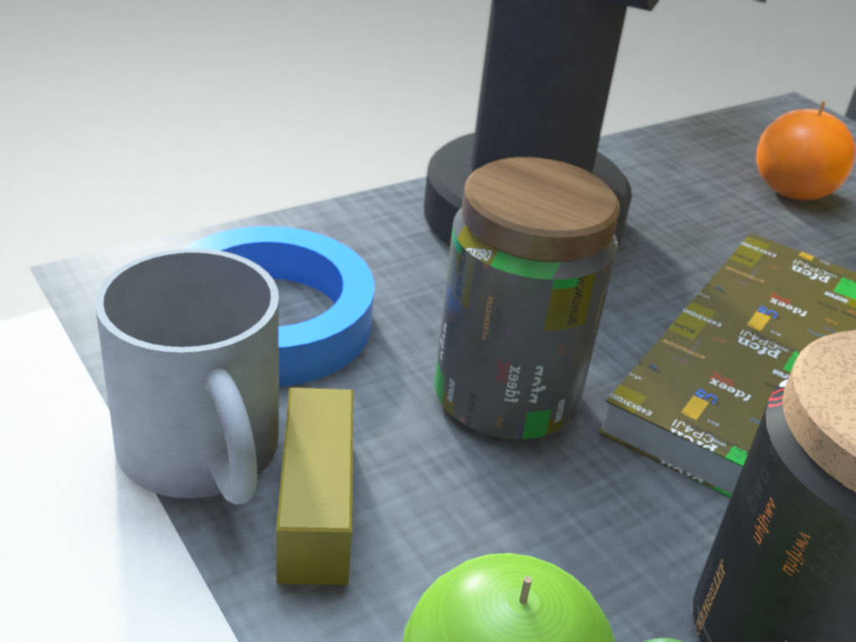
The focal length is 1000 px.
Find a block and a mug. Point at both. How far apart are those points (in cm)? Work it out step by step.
Block: pixel (316, 489), depth ≈ 38.0 cm
Mug: pixel (186, 381), depth ≈ 37.6 cm
Difference in the image plane ≈ 6.4 cm
Depth difference = 38.0 − 37.6 = 0.4 cm
Straight-line distance = √(difference in the image plane² + depth difference²) = √(6.4² + 0.4²) = 6.4 cm
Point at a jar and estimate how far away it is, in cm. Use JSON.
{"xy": [524, 296], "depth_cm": 40.5}
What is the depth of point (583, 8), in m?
0.505
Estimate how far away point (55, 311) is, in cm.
50.6
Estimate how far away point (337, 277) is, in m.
0.521
